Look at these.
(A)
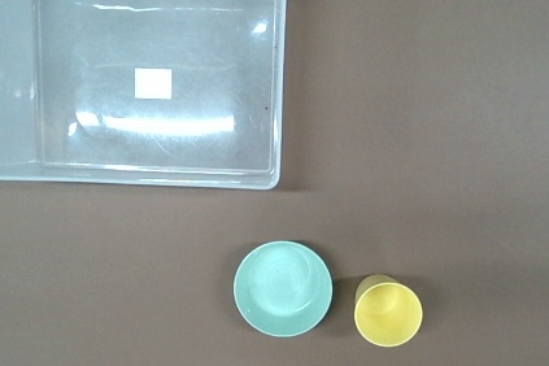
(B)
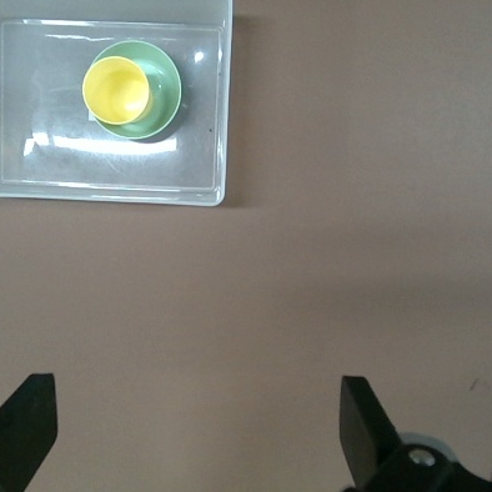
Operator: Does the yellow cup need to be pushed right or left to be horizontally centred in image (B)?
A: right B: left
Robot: A: right
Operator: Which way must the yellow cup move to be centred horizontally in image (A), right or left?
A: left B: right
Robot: A: left
